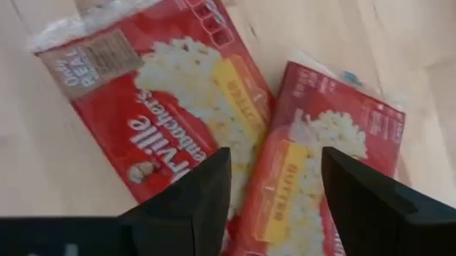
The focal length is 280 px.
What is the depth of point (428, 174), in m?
0.238
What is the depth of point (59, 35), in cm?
15.5
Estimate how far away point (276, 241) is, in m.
0.171
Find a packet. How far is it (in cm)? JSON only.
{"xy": [146, 59], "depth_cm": 16.1}
